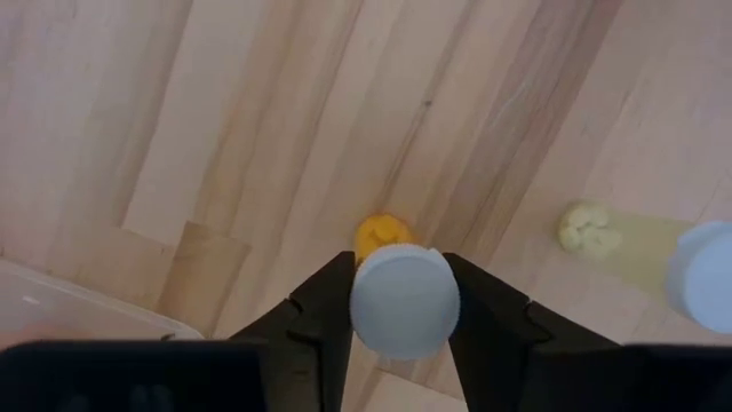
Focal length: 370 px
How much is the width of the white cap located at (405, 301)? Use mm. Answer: 24
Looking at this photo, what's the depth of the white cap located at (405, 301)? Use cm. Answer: 8.0
